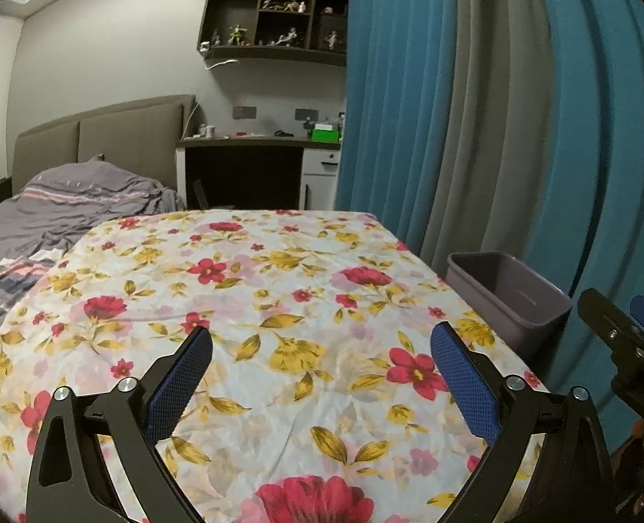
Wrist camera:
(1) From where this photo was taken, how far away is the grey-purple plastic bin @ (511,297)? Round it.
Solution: around 0.53 meters
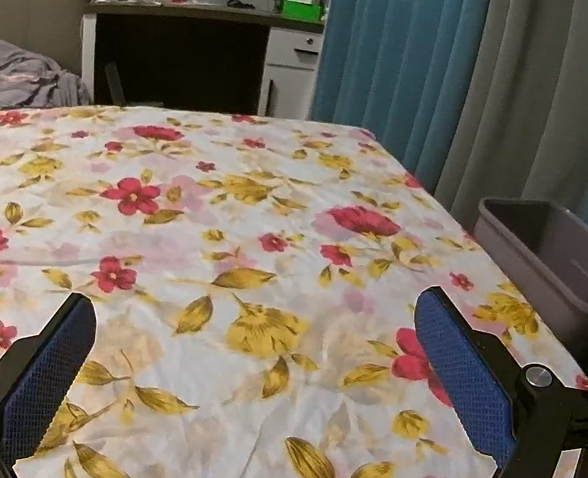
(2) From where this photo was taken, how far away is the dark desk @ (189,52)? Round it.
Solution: around 1.50 meters
